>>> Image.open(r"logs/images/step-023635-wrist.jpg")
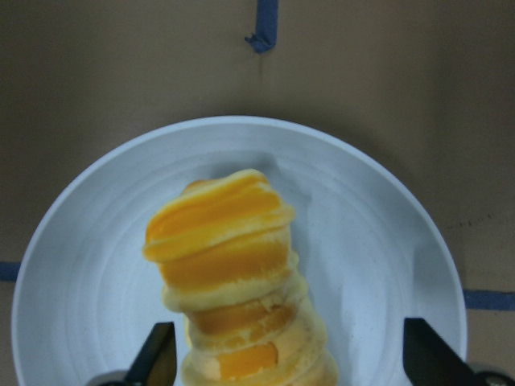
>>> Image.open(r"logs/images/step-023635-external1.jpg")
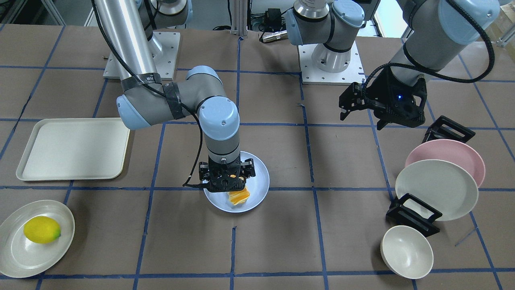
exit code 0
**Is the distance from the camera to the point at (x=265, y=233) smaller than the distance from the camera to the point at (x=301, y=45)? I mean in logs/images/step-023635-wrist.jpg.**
yes

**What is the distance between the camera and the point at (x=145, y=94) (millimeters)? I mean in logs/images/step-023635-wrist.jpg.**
181mm

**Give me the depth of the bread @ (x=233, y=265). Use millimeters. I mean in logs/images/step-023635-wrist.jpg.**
141mm

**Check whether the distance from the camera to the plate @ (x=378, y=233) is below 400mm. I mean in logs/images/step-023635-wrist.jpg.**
yes

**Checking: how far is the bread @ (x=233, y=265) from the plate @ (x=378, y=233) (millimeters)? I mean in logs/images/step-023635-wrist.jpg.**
75mm

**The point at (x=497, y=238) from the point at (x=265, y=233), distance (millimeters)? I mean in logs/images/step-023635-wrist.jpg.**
121mm

